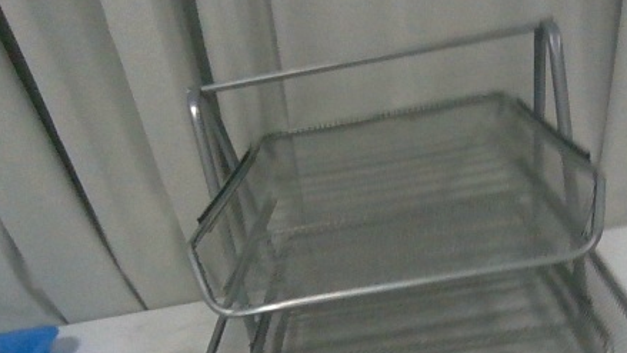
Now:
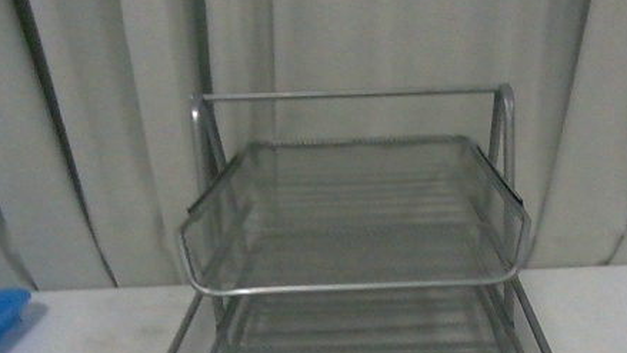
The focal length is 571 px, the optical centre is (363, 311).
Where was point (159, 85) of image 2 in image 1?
[155, 85]
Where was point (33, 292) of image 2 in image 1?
[62, 326]
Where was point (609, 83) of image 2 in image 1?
out of view
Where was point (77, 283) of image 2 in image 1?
[105, 311]
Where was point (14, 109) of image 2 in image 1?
[10, 136]
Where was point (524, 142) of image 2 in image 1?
[571, 87]
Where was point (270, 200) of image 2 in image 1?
[294, 195]
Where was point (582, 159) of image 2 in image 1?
out of view
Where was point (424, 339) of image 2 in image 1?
[485, 327]
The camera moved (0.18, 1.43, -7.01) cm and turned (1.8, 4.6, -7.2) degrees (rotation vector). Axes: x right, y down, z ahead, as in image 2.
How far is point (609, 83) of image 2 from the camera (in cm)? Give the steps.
Same point in image 1: out of view, so can't triangulate
Estimated depth ≈ 64.9 cm
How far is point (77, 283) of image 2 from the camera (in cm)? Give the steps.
Same point in image 1: (105, 311)
Lens distortion: small
With the camera's turn undone = (105, 311) rotated by (-1.8, -4.6, 7.2) degrees = (49, 293)
Disparity in x = 49 − 77 = -28 px
Pixels from centre = 49 − 363 = -314 px
Depth = (focal length × move right − pixels from centre × move ahead) ÷ disparity = (571 × 0.18 − (-314) × (-7.01)) ÷ (-28) = (102.78 − 2201.14) ÷ (-28) = -2098.36 ÷ (-28) = 74.9 cm
